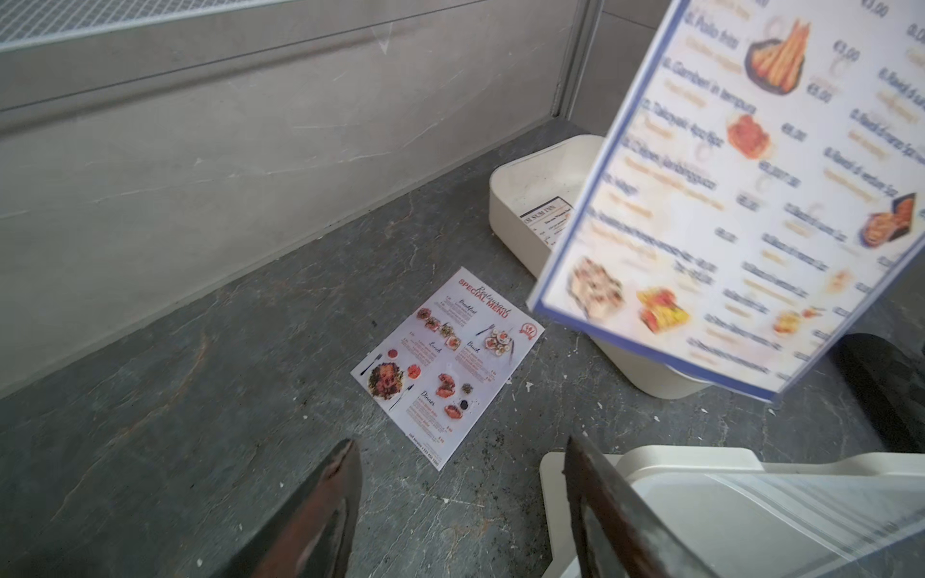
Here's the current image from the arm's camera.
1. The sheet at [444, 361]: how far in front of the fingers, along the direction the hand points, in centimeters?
roughly 23.9 cm
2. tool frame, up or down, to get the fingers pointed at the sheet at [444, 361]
down
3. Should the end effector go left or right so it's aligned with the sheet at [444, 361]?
left
